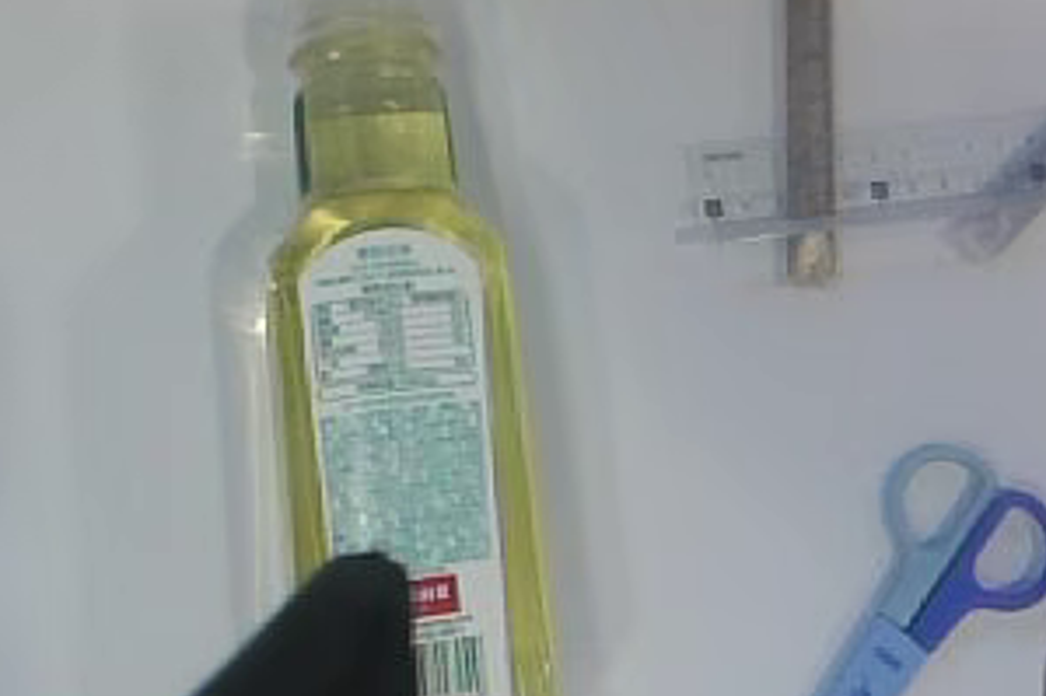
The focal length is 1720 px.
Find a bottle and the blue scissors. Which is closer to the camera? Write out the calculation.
Bottle: at (400, 375), depth ≈ 41.2 cm
Blue scissors: at (914, 610), depth ≈ 47.4 cm
Compare the depths: 41.2 < 47.4
Answer: bottle
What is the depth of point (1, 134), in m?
0.47
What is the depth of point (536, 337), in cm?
48.3
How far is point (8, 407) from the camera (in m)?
0.45
